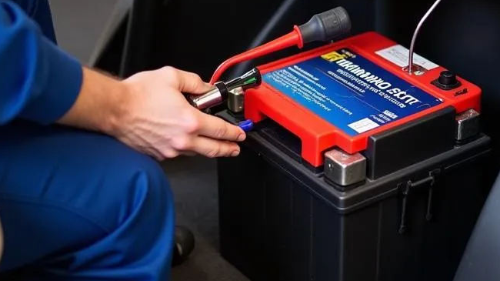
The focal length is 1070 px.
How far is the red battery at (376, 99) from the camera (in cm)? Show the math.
Edges: (245, 115), (479, 88)
True size ≈ 31.7 cm
Apparent size = √((479 − 245)² + (115 − 88)²) = 236 px
Distance from the camera = focal length × true size ÷ apparent size = 1070 × 31.7 ÷ 236 = 143.7 cm
